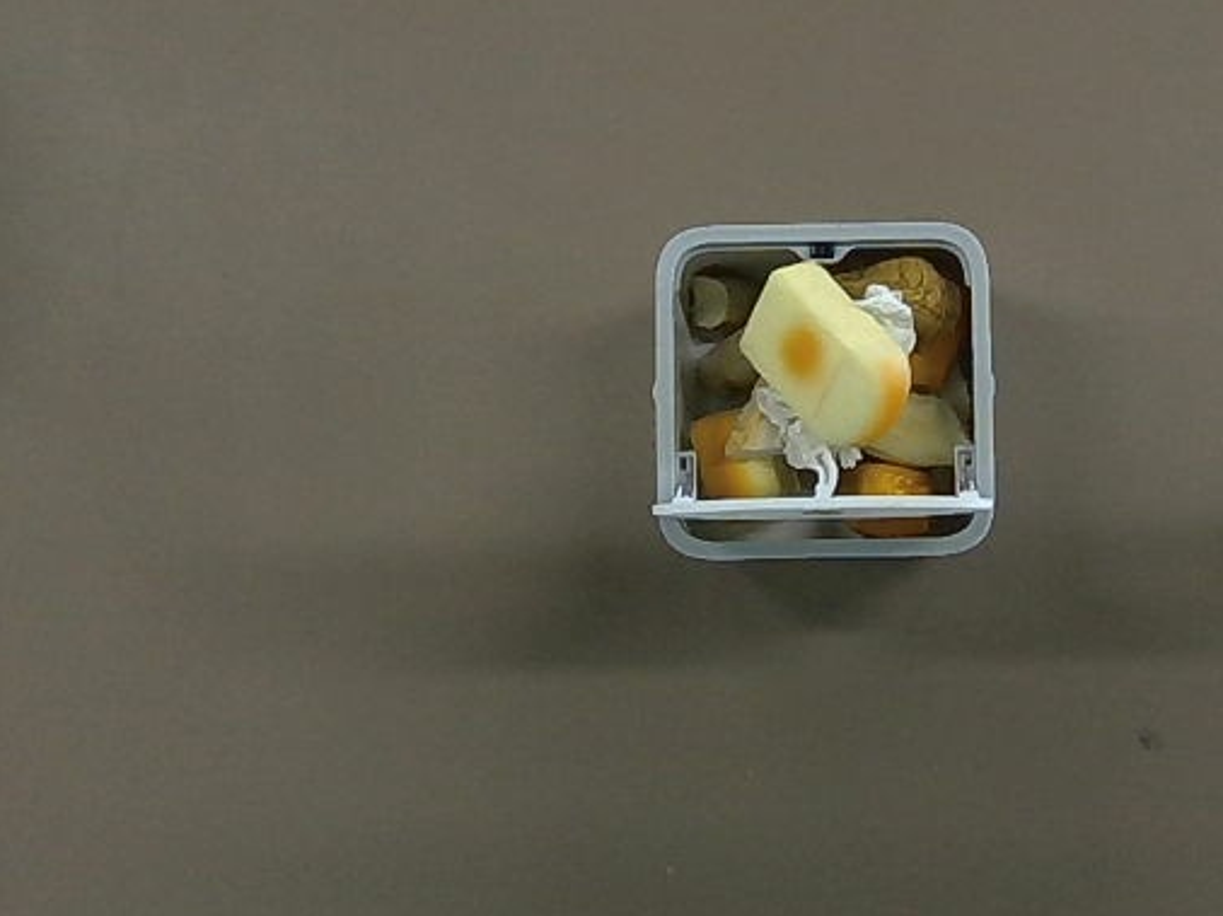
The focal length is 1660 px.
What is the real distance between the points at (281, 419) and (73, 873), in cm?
24.3
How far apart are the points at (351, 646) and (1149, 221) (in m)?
0.465
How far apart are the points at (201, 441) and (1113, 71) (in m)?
0.510
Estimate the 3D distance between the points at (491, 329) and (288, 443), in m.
0.119
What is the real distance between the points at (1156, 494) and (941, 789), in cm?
18.5
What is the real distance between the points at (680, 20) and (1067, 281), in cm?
24.6
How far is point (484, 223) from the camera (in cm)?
86.9
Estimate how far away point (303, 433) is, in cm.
85.2
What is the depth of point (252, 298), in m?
0.861
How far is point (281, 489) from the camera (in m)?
0.848
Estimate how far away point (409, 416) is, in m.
0.851
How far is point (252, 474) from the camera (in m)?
0.849
